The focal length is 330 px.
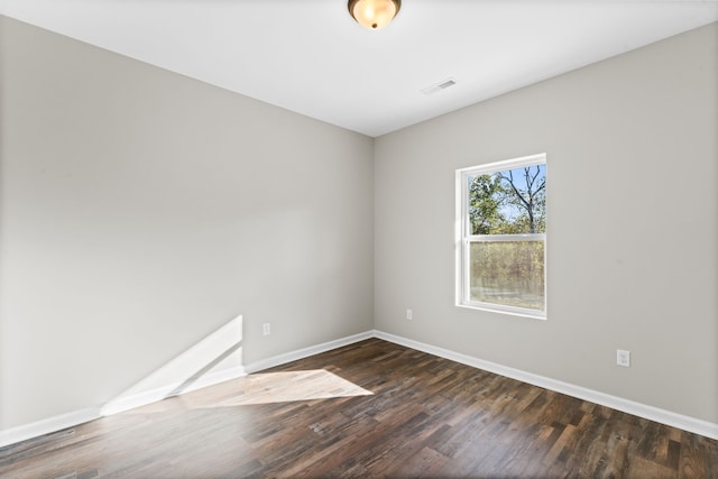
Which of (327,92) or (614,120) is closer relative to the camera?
(614,120)

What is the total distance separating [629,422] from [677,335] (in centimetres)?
69

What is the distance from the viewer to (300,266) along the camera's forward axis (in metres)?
3.73

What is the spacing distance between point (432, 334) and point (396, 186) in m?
1.87

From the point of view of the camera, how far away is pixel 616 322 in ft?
8.39

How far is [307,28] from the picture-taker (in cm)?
228

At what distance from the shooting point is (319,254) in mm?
3930

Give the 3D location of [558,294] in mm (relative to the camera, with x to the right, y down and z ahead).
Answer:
(1731, 478, 2869)

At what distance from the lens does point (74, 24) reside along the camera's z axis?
87.7 inches

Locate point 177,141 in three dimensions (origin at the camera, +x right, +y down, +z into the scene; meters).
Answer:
(-1.56, -0.84, 2.85)

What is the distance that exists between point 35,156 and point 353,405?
2869 mm

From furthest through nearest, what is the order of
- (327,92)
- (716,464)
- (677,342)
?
(327,92), (677,342), (716,464)

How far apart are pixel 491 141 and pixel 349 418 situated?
2.84 meters

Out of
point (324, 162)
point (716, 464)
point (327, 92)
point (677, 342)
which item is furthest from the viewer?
point (324, 162)

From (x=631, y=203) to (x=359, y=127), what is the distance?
9.51 feet

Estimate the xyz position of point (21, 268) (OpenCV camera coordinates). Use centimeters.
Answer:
(-221, 19, 217)

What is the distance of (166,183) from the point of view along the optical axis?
9.16ft

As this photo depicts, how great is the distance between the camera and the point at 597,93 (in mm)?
2652

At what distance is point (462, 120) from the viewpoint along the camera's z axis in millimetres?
3547

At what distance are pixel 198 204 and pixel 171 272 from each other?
631 mm

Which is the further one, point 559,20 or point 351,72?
point 351,72

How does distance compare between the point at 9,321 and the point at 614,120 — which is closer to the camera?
the point at 9,321

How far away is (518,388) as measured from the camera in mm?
2895
